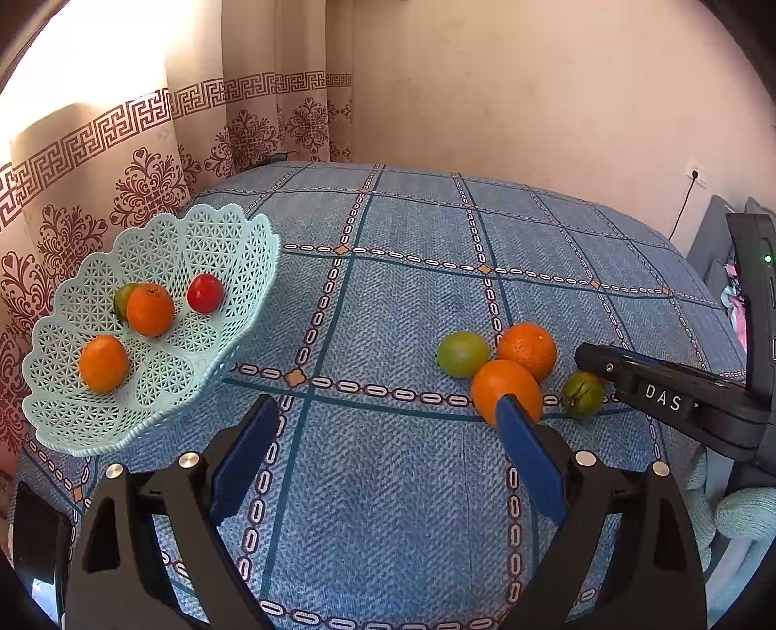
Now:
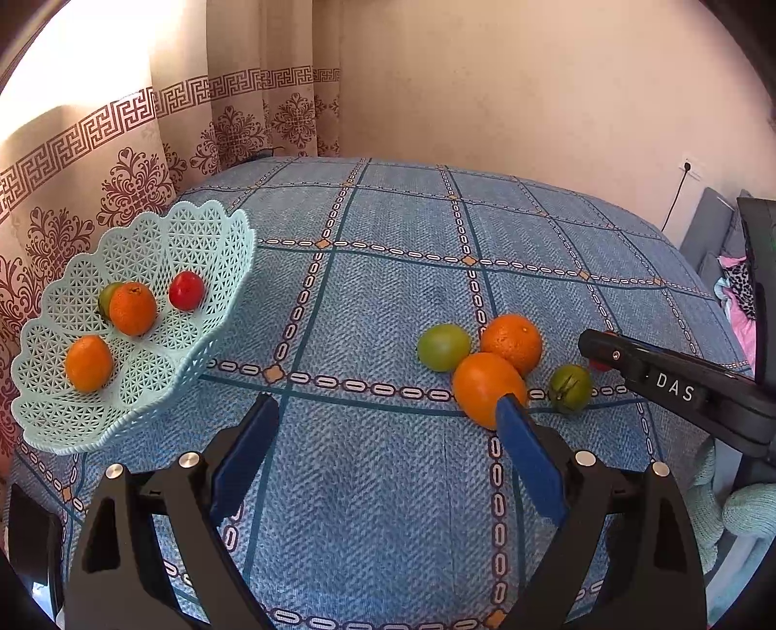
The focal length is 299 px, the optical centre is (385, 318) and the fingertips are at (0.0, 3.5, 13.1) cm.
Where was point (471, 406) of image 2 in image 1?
[489, 411]
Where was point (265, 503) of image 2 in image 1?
[287, 505]
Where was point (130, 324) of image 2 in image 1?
[147, 325]
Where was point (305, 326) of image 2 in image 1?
[326, 331]
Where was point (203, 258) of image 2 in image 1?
[222, 261]
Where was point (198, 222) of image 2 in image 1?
[217, 225]
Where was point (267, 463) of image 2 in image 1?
[290, 466]
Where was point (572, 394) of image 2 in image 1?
[584, 401]
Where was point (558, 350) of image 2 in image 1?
[571, 358]
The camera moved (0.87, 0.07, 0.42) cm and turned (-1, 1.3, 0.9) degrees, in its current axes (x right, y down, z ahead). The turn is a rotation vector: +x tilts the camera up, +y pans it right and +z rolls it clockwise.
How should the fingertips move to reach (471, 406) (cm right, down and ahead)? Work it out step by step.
In image 1: (489, 411)
Lens distortion: too large to triangulate
Depth by eye ≈ 14.0 cm
Right of the camera ≈ 4.3 cm
Down from the camera ≈ 4.4 cm
Offset = (right, down, depth) − fingertips = (4.3, 4.4, 14.0) − (0.0, 3.5, 13.1) = (4.3, 0.9, 0.9) cm
Between the fingers? maybe
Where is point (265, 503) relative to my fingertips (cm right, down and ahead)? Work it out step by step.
In image 1: (287, 505)
Lens distortion: too large to triangulate
Depth by eye ≈ 11.3 cm
Right of the camera ≈ -5.7 cm
Down from the camera ≈ 8.7 cm
Offset = (right, down, depth) − fingertips = (-5.7, 8.7, 11.3) − (0.0, 3.5, 13.1) = (-5.7, 5.2, -1.8) cm
Between the fingers? no
